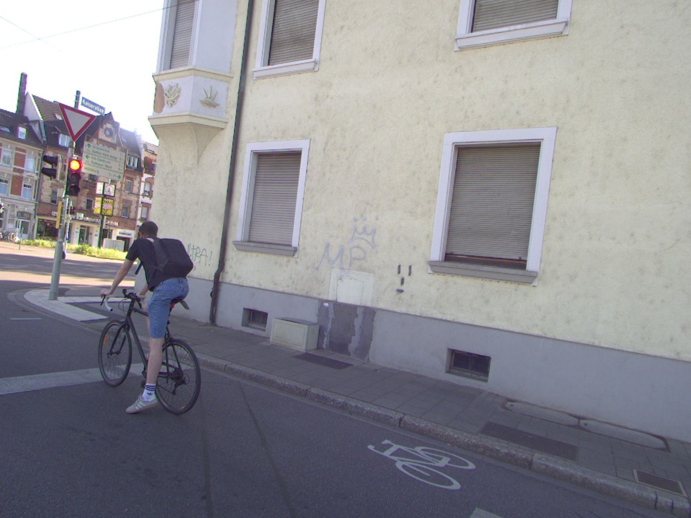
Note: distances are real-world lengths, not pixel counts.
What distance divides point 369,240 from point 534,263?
8.29ft

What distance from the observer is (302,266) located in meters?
8.03

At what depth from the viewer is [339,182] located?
306 inches

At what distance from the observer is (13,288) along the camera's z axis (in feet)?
36.6

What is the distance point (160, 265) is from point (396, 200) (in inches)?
163

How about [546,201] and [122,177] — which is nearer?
[546,201]

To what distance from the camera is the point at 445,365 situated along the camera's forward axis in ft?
21.7

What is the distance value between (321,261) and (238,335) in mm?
2046

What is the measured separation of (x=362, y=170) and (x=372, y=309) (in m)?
2.26

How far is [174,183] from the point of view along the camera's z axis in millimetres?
9868

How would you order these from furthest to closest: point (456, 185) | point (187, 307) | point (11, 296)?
point (11, 296) > point (456, 185) > point (187, 307)

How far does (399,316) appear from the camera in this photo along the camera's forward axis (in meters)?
7.03

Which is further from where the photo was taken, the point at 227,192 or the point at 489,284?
the point at 227,192

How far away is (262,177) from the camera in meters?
8.85

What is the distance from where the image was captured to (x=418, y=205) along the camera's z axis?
7072 mm

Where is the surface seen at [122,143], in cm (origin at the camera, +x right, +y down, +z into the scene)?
(-3302, -1644, 6473)

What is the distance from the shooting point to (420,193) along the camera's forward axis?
23.2ft

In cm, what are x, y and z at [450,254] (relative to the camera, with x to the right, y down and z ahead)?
(163, -7, 699)

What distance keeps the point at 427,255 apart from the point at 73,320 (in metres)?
6.49

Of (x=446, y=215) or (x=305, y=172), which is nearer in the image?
(x=446, y=215)

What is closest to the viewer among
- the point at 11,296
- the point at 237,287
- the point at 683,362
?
the point at 683,362

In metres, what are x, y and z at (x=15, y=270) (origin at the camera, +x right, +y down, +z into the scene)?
(-11.75, 0.41, 15.27)

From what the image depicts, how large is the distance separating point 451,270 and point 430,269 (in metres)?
0.38
